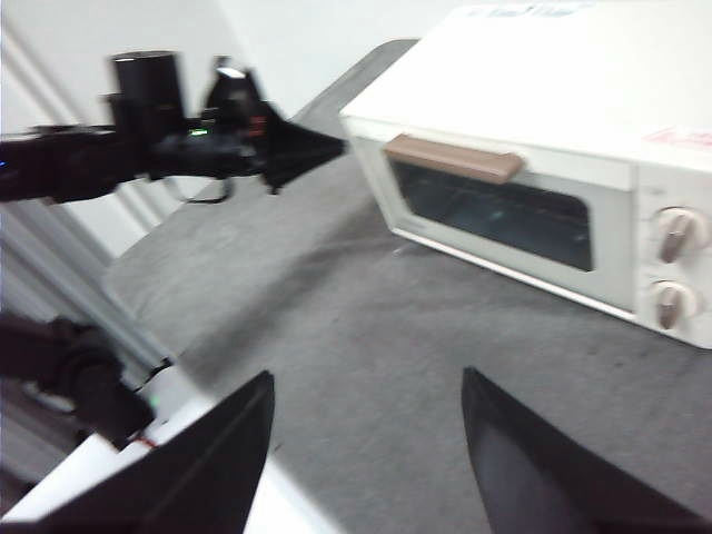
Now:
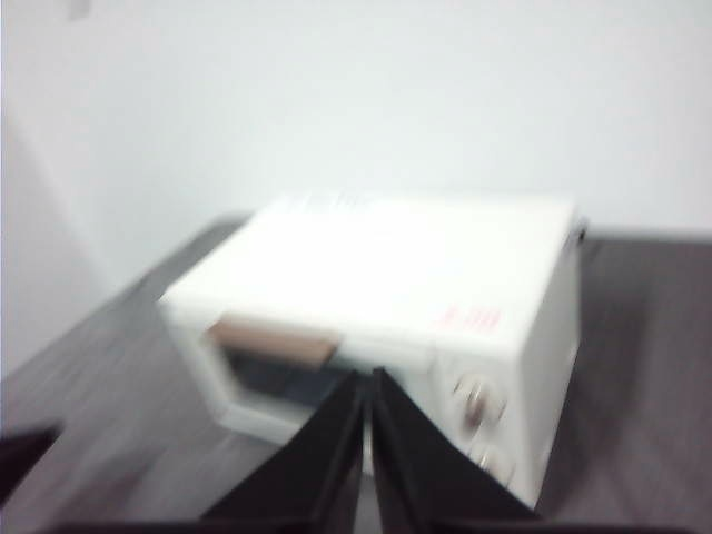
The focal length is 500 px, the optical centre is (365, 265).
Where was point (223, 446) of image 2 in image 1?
[394, 254]
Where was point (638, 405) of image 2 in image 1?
out of view
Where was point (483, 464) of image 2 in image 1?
[666, 296]
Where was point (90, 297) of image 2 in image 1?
hidden
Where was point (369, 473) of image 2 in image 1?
[535, 292]
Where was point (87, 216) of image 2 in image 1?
[262, 31]
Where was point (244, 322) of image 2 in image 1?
[424, 134]
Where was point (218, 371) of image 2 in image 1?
[393, 184]
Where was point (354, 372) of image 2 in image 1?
[539, 188]
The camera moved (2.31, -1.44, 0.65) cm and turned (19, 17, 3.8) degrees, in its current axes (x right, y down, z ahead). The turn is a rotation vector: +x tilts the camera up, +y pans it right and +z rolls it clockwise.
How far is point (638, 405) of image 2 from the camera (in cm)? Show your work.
In image 1: out of view, so can't triangulate
Estimated depth ≈ 51.1 cm
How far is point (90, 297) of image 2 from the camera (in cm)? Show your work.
In image 1: hidden, so can't triangulate
Estimated depth ≈ 156.1 cm
